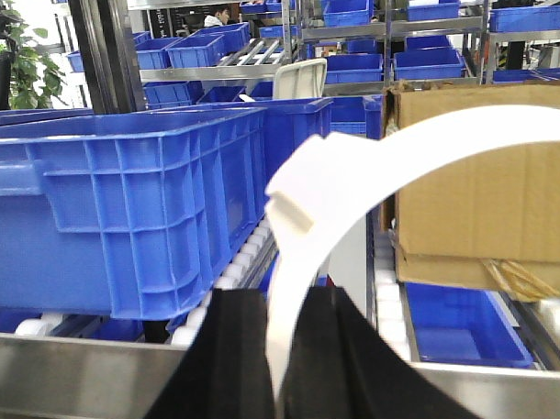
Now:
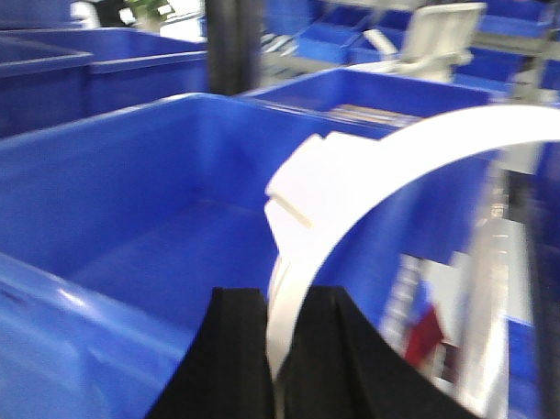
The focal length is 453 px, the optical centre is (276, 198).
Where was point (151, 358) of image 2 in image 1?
[88, 159]
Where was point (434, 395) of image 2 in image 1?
on the gripper
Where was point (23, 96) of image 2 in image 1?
out of view
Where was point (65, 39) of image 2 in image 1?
out of view
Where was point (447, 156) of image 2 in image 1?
on the gripper
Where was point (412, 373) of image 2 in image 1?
on the gripper
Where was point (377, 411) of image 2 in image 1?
on the gripper
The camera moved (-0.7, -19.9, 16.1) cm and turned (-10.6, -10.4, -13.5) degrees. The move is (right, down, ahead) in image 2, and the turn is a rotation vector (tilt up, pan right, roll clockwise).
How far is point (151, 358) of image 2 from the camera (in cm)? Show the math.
In image 1: (88, 159)
Lens distortion: small
Corrected for the turn = (88, 159) rotated by (10.6, 10.4, 13.5) degrees = (196, 44)
Disparity in y = 44 - 358 = -314 px
Pixels from centre = 44 - 198 = -154 px
Depth = (focal length * move down - pixels from centre * move ahead) / disparity = (453 * (-19.9) - (-154) * 16.1) / (-314) = (-9014.7 - (-2479.4)) / (-314) = -6535.3 / (-314) = 20.8 cm
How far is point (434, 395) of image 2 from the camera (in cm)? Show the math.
In image 1: it moves with the camera, so can't triangulate
Estimated depth ≈ 7.2 cm
